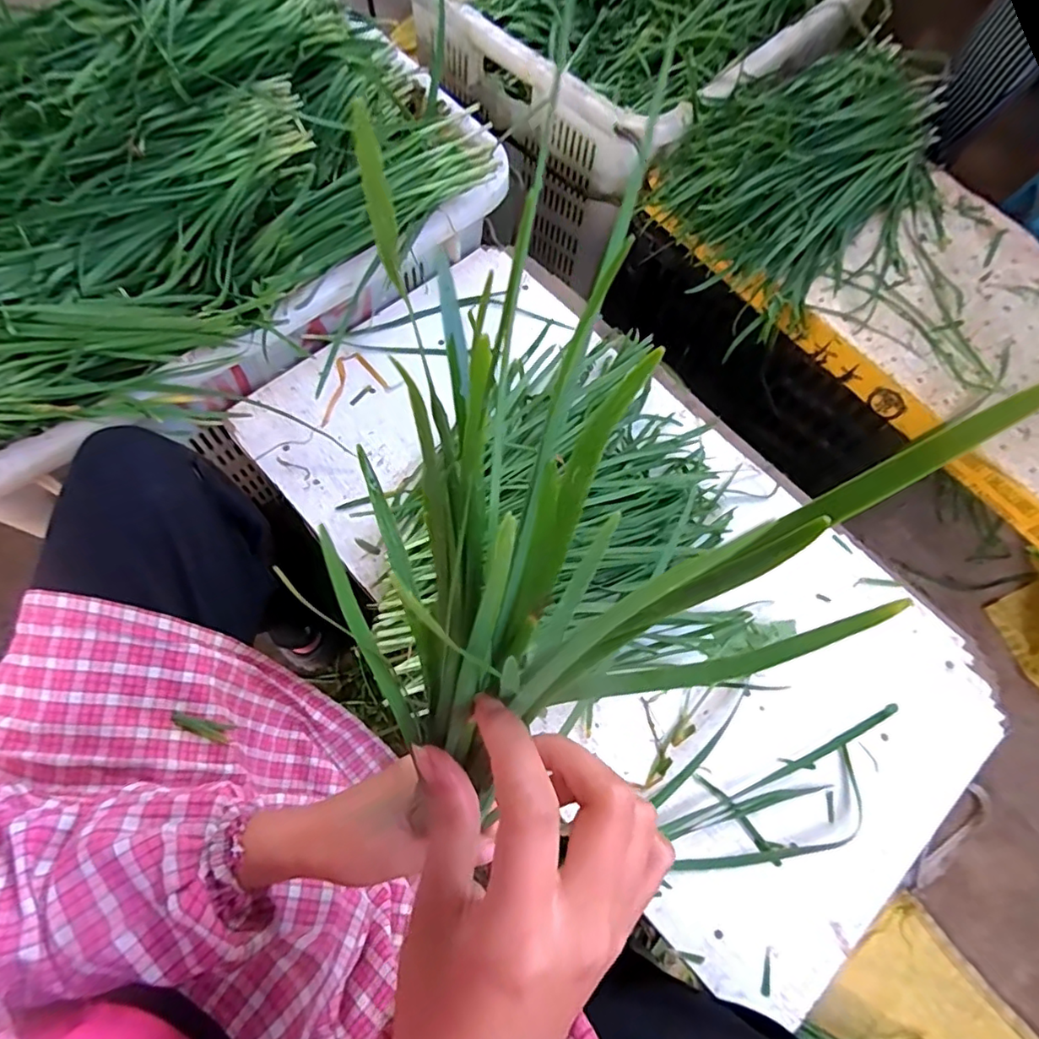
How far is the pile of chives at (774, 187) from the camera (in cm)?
67.9
